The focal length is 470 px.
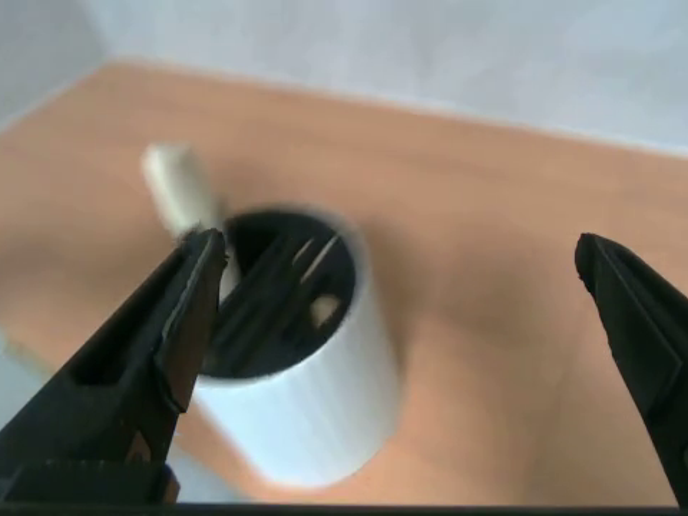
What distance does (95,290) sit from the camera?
653mm

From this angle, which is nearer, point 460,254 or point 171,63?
point 460,254

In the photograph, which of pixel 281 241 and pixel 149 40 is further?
pixel 149 40

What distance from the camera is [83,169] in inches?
34.95

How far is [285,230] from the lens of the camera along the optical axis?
36.3 centimetres

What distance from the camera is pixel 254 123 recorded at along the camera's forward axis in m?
0.865

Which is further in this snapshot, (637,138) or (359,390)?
(637,138)

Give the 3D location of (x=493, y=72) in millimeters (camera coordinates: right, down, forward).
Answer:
(220, -272, 662)

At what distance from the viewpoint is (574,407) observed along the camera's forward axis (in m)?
0.429

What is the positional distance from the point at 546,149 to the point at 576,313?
0.271 metres

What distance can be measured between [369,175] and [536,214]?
259 millimetres

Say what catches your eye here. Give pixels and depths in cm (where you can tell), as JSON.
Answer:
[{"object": "holder", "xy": [300, 387], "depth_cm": 29.5}, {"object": "handle", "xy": [178, 187]}]

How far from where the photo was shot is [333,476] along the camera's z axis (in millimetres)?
404

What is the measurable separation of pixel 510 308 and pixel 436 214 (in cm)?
17.7

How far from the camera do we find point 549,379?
0.453 metres

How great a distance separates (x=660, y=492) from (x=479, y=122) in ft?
1.737

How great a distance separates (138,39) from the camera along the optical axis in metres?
1.043

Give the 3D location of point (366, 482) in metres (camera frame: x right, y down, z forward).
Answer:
(0.021, 0.203, 0.417)
